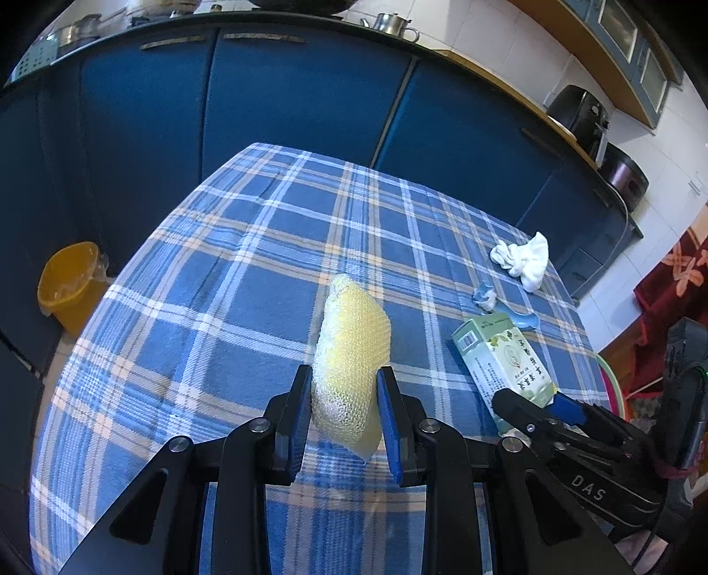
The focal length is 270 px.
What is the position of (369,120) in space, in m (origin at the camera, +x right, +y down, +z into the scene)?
(0.043, -0.361, 0.453)

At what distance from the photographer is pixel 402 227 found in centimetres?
29.1

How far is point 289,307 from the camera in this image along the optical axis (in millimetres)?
180

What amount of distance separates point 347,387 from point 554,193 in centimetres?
82.9

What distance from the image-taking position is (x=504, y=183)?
0.561m

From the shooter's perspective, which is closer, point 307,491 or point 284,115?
point 307,491

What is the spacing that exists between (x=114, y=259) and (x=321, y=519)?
3.008 ft

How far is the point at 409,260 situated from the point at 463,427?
158 mm

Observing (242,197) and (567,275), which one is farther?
(567,275)

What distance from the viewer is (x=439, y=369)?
182 millimetres

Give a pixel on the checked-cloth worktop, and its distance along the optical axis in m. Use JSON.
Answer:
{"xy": [230, 274], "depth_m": 0.182}

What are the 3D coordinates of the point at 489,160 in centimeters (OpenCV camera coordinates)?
(33.1, -33.2, 51.6)

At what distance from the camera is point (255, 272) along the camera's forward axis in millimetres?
189

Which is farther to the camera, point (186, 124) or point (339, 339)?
point (186, 124)

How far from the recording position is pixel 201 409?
121mm

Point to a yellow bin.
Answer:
(66, 283)

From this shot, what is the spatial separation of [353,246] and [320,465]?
182mm

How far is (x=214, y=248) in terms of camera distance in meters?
0.193

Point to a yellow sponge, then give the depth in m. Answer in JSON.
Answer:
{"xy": [351, 349], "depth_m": 0.119}

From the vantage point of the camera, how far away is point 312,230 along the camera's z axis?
0.240 meters
